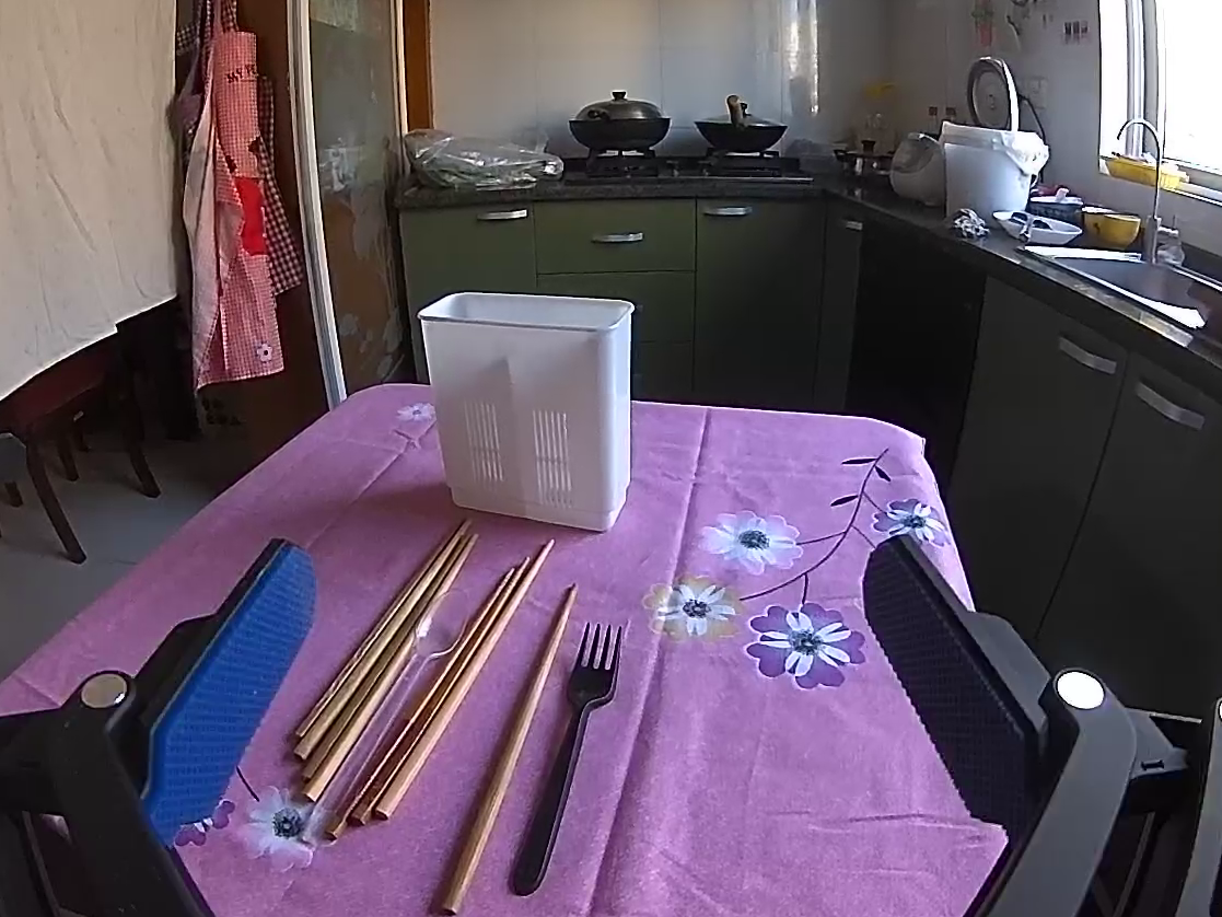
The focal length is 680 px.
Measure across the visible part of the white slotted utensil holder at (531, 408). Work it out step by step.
Actual size ≈ 16.6 cm
Edge pixels: (521, 517), (526, 294)
Size in pixels = √((526 − 521)² + (517 − 294)²) = 223 px
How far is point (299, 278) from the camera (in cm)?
139.0
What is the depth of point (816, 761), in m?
0.280
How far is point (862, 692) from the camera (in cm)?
31.8
